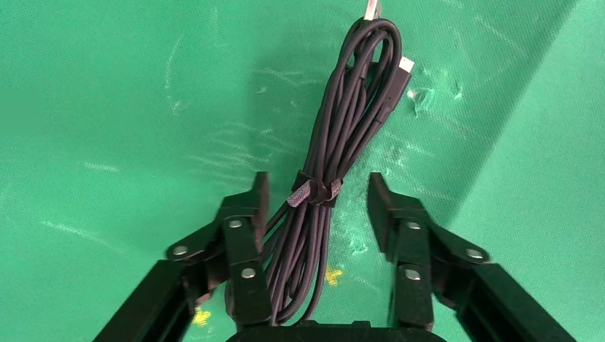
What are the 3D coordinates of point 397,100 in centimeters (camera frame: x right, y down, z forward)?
(5.1, -3.7, 17.0)

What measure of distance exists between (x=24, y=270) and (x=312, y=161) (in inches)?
7.50

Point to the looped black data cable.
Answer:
(336, 157)

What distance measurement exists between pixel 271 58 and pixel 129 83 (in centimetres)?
8.2

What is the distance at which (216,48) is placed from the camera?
17.8cm

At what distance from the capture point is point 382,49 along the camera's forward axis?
0.547 feet

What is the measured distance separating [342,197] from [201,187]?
85mm

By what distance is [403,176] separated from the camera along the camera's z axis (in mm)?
190

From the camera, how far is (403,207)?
132mm

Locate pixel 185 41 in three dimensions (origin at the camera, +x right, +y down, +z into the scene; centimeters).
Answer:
(-6.6, -7.2, 17.7)

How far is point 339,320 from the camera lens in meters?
0.203

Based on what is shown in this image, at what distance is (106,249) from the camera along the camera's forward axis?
19.2cm

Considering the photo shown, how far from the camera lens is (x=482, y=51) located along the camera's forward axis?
0.181 m

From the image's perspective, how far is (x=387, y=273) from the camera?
0.198 meters

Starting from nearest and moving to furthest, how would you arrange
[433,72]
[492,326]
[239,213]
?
[492,326], [239,213], [433,72]

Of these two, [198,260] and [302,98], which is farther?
[302,98]

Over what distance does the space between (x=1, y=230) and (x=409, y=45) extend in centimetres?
26.4

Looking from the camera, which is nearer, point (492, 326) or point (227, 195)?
point (492, 326)
